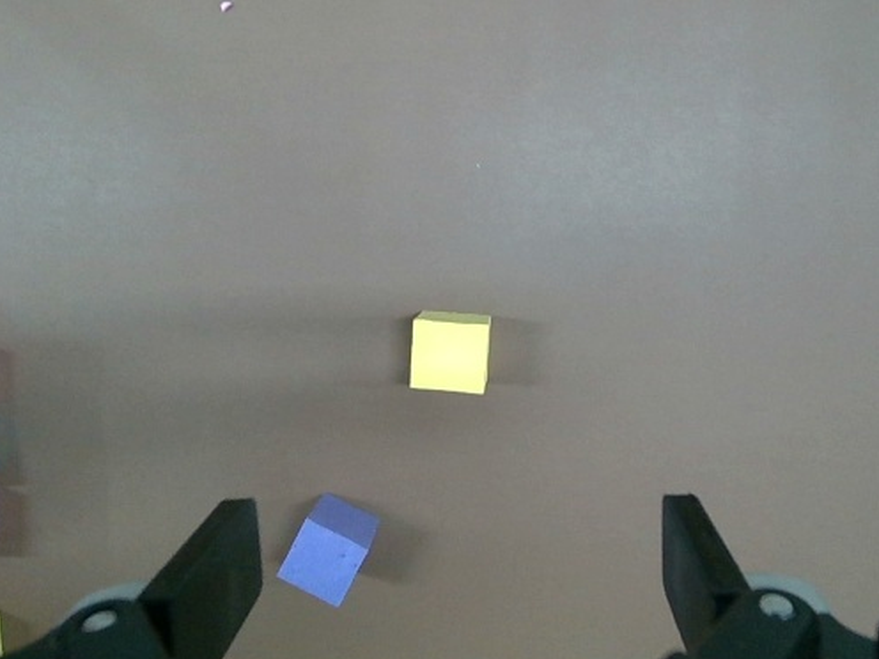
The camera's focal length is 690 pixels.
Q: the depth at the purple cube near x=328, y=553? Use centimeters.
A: About 58.5 cm.
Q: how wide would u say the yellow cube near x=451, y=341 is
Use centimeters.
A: Looks like 6.4 cm.
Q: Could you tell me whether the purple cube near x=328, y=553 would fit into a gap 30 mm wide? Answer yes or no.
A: no
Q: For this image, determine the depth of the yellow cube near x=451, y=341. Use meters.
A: I'd estimate 0.576 m.
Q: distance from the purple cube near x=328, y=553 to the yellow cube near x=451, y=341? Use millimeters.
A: approx 213 mm
